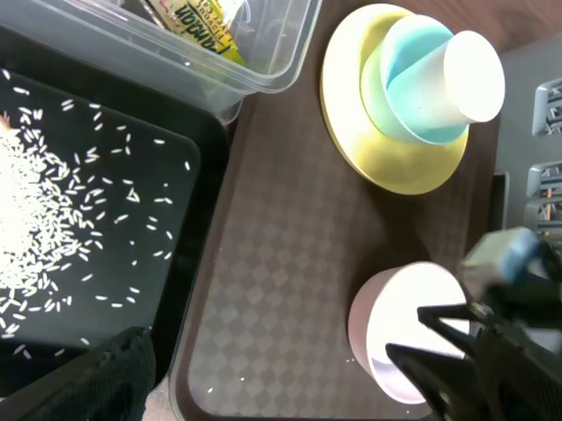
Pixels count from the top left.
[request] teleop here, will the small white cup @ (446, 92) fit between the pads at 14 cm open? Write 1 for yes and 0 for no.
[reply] 1
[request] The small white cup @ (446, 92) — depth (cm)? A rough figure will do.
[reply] 30
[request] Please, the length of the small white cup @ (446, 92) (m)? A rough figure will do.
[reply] 0.10
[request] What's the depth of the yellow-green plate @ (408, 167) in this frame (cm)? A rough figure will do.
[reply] 38
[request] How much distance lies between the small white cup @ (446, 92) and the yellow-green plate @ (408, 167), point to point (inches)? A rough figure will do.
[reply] 4
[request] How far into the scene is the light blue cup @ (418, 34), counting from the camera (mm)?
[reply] 356
